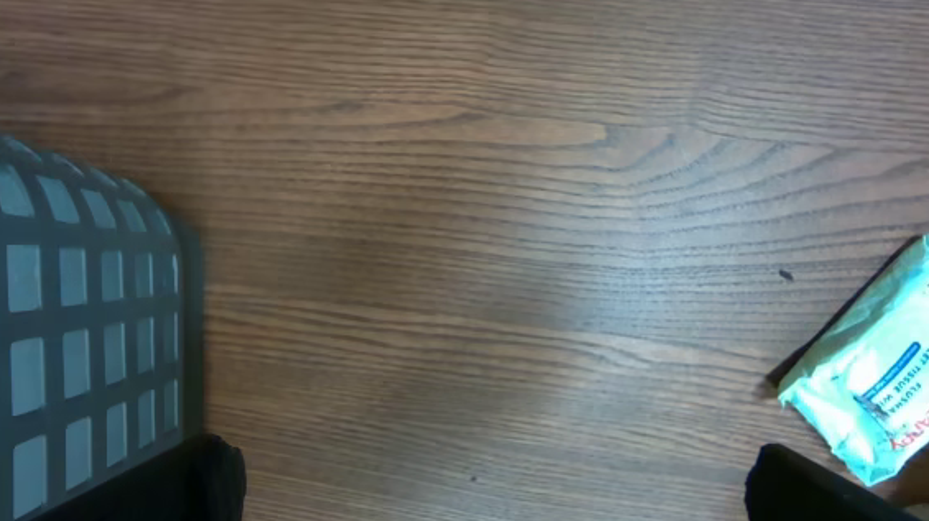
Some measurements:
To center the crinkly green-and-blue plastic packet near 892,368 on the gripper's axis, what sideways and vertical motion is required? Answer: 21.2 cm right, 9.3 cm down.
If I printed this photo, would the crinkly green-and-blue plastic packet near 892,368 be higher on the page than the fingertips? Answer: Yes.
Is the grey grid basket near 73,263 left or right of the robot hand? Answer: Left.
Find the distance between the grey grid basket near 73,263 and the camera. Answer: ~21.2 cm.
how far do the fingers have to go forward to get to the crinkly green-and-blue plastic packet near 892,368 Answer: ~15.8 cm.
